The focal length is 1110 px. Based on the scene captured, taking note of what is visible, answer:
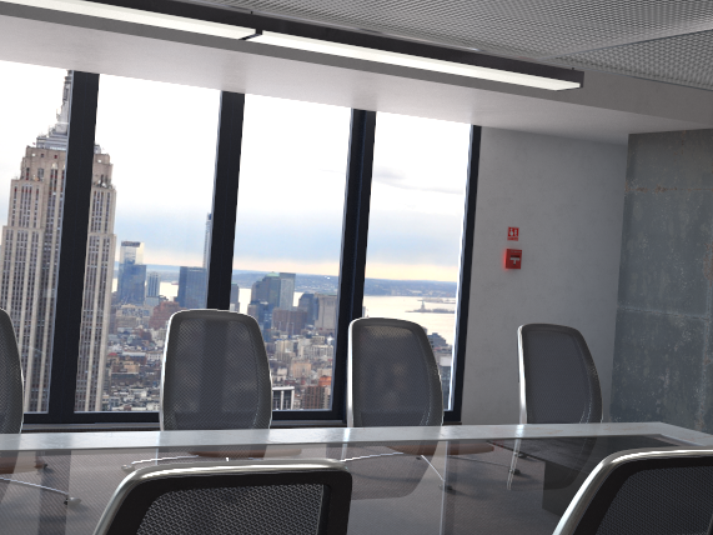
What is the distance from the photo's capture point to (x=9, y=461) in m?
3.43

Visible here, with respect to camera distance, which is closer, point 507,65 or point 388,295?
point 507,65

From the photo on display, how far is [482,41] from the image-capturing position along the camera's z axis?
4.29 metres

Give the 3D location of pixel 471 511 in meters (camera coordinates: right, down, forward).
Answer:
(0.33, 0.71, 3.27)

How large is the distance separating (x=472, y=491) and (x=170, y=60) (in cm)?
412

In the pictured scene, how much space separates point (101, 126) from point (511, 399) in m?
4.28

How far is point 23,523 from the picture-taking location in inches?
109

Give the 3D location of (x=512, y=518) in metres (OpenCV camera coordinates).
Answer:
(0.45, 0.72, 3.24)

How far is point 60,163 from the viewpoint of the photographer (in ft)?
25.5

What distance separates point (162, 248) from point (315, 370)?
64.3 inches

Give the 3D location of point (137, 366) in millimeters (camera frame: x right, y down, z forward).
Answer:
(-1613, 731, 8146)

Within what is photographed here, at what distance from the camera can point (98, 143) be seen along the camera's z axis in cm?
790

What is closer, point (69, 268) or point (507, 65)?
point (507, 65)

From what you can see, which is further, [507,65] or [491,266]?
[491,266]

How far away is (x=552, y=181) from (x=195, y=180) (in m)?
3.35

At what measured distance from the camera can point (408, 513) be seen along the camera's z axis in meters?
3.19

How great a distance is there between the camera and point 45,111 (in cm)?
769

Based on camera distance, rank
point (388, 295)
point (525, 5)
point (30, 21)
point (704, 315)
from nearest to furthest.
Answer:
point (525, 5) < point (30, 21) < point (704, 315) < point (388, 295)

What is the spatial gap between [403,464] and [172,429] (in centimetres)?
112

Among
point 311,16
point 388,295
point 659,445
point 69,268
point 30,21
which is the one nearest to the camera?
point 311,16

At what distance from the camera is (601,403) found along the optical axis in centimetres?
554

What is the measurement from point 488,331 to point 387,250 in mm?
1233

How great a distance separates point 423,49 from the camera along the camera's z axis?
5665 mm
